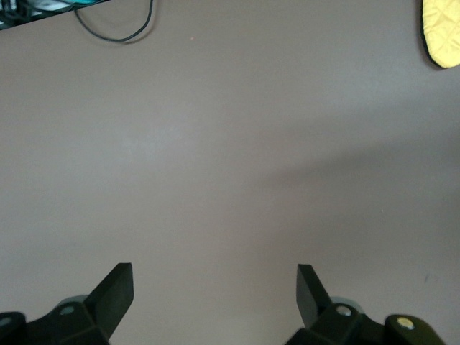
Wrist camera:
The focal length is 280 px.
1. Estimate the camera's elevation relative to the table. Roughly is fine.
The camera is at 555 millimeters.
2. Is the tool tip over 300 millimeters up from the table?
Yes.
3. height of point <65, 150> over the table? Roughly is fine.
It's 0 millimeters up.
